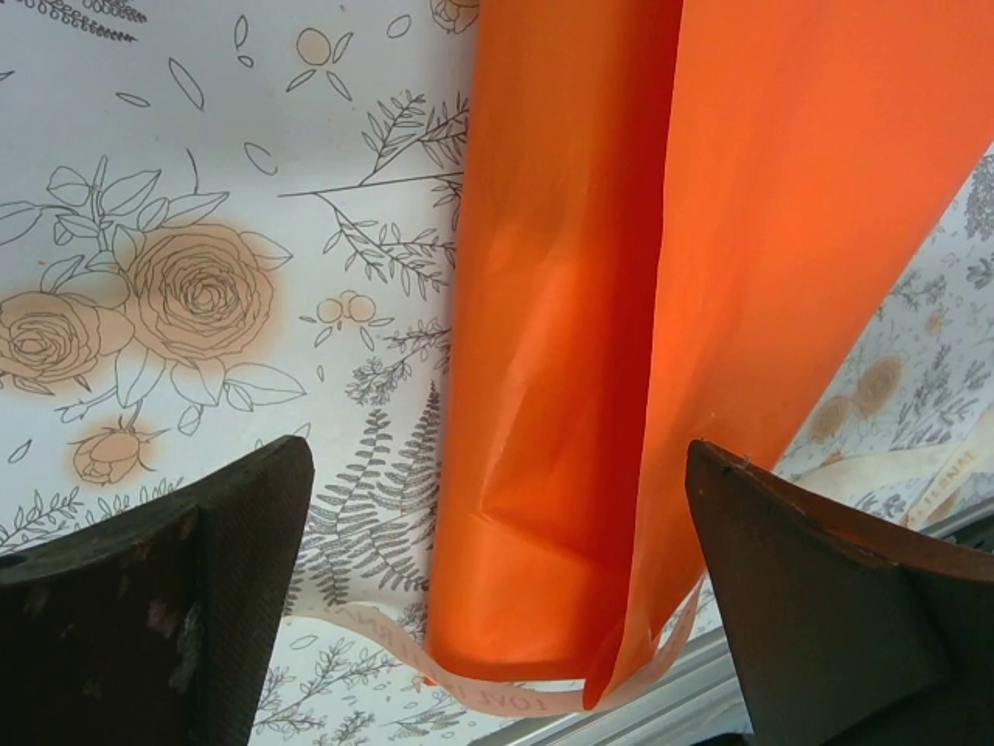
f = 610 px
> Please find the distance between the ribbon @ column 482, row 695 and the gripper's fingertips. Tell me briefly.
7.1 inches in a straight line.
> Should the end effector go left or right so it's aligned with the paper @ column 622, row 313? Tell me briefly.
right
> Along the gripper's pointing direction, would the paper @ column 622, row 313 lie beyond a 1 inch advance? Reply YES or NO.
YES
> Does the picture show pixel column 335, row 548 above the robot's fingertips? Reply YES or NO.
NO.
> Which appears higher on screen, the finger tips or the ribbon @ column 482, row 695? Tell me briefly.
The finger tips are higher in the 2D image.
